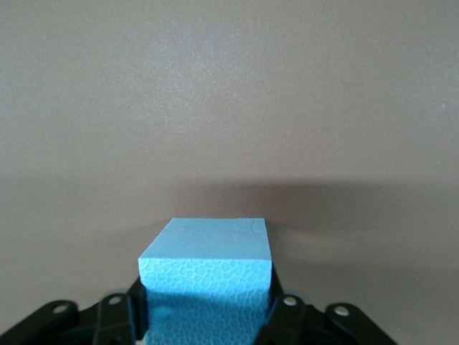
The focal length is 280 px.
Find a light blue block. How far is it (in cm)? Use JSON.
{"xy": [204, 269], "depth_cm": 12.5}
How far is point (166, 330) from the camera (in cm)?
12.8
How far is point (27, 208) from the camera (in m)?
0.19
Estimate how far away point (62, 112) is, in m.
0.18
